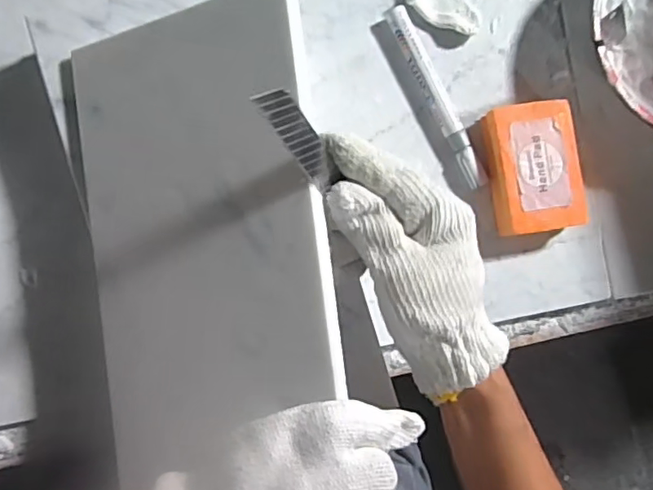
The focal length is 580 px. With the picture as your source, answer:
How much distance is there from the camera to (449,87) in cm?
43.6

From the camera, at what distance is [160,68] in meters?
0.322

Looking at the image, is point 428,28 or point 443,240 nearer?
point 443,240

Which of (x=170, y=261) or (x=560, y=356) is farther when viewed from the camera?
(x=560, y=356)

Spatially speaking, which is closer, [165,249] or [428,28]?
[165,249]

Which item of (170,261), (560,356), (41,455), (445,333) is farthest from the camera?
(560,356)

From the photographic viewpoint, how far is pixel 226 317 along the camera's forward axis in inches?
12.14

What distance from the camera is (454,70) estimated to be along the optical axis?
0.438 metres

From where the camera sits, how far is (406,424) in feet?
0.958

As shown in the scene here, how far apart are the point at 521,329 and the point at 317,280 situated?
0.231 metres

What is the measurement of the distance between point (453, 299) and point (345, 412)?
0.078 metres

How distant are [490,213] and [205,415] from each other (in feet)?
0.828

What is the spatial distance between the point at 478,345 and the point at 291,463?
0.357 feet

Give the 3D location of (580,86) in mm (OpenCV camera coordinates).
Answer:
(201, -125, 450)

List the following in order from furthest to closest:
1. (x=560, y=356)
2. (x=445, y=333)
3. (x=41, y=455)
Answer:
(x=560, y=356)
(x=41, y=455)
(x=445, y=333)

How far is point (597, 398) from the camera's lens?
1.274m

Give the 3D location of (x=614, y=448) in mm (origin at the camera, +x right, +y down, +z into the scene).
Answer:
(652, 461, 1290)

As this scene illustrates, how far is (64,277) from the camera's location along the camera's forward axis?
402mm

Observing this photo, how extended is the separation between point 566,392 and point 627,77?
3.388ft

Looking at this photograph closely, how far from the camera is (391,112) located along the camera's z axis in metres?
0.433

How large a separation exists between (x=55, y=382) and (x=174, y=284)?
15.0 cm

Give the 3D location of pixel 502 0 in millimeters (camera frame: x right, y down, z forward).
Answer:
(137, -190, 444)

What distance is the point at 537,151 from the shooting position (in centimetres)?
40.9
